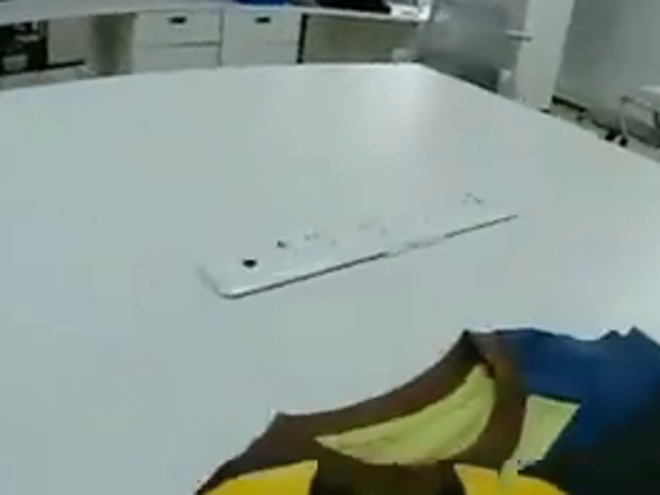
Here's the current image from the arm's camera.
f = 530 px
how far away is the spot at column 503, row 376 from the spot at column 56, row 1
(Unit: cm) 282.8 cm
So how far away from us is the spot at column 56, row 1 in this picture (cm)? 224.1 cm
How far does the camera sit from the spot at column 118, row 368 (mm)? 249 mm
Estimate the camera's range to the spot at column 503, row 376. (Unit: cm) 26.2 cm
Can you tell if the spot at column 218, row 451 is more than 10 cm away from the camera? yes
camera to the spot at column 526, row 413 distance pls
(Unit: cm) 24.3 cm
